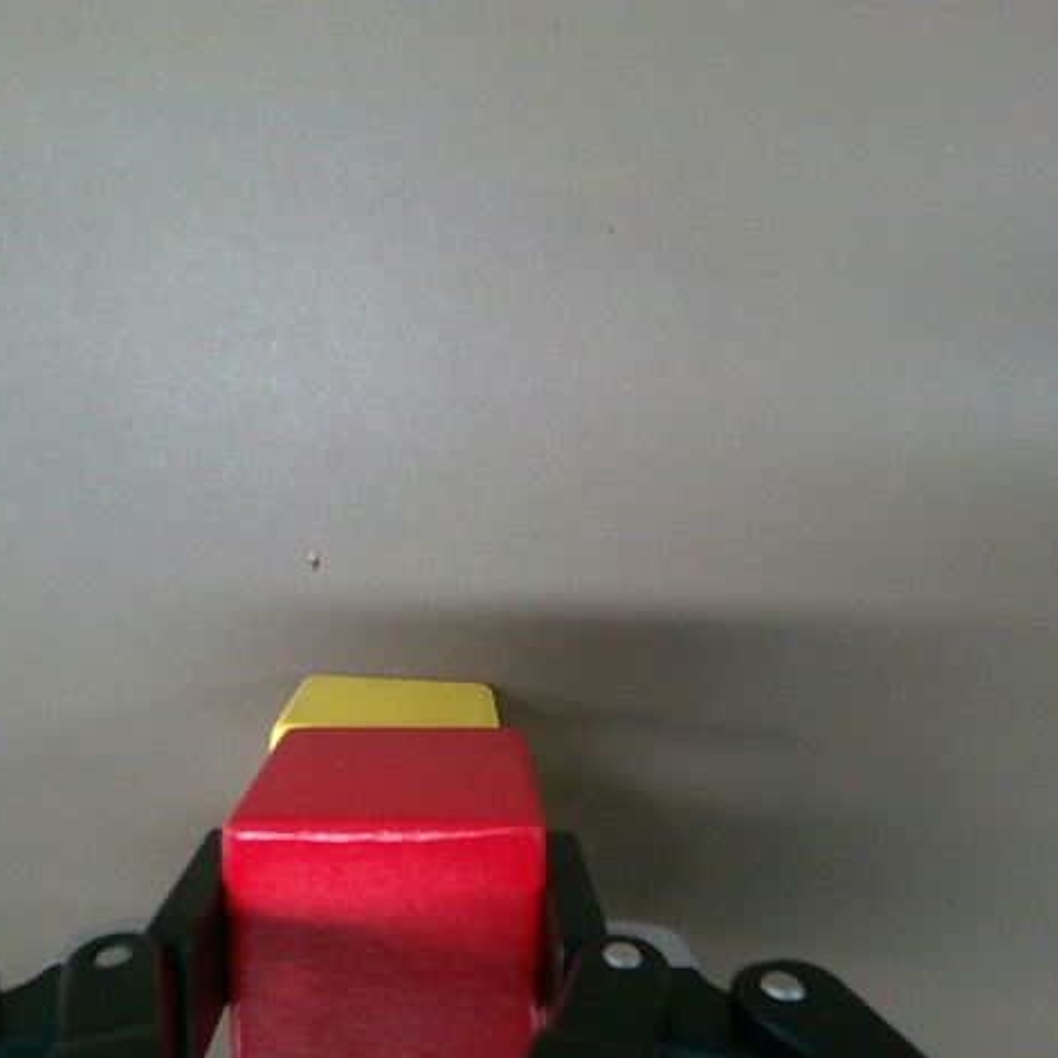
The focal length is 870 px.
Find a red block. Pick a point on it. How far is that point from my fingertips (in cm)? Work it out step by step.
Where the fingertips would meet: at (390, 878), depth: about 16.4 cm
Red block: at (385, 865), depth: about 13.9 cm
Forward = object depth - fingertip depth = 13.9 - 16.4 = -2.5 cm
Right of the fingertips: about 0.1 cm
Down from the fingertips: about -1.2 cm
Total distance = sqrt(forward^2 + right^2 + down^2) = sqrt((-2.5)^2 + 0.1^2 + (-1.2)^2) = 2.8 cm
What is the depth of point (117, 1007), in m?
0.10
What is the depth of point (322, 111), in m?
0.22
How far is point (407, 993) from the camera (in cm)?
14.1
